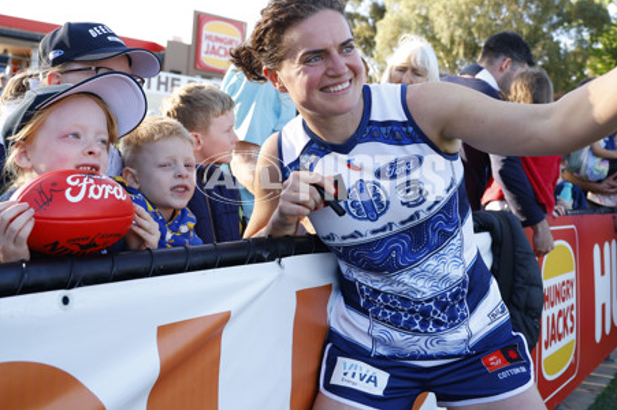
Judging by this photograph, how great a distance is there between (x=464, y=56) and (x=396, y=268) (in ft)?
96.1

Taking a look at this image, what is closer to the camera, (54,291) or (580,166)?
(54,291)

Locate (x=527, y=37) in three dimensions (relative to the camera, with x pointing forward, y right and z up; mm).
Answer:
(27183, 11047, 8456)

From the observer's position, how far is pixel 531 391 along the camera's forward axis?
1.93 meters

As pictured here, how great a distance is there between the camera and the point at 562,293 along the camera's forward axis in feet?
13.1

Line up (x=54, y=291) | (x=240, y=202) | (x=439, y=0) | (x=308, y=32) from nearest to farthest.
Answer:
(x=54, y=291) → (x=308, y=32) → (x=240, y=202) → (x=439, y=0)

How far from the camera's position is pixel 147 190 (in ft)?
7.07

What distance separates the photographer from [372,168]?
1.86 metres

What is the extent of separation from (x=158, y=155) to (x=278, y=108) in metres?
1.33

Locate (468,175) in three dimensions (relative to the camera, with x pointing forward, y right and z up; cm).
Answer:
(355, 104, 19)

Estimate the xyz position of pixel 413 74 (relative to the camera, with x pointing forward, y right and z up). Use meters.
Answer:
(3.65, 0.71, 0.88)

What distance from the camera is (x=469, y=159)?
3.46m

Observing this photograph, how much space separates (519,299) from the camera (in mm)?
2682

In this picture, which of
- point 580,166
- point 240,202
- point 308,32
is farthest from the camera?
point 580,166

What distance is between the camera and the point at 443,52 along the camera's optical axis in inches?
1166

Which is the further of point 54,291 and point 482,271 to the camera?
point 482,271

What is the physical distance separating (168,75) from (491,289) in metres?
20.6

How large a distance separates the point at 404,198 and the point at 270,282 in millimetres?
528

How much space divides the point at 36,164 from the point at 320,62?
95 centimetres

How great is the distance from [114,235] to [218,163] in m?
1.58

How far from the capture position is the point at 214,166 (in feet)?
9.46

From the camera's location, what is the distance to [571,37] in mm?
28136

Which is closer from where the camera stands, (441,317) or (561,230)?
(441,317)
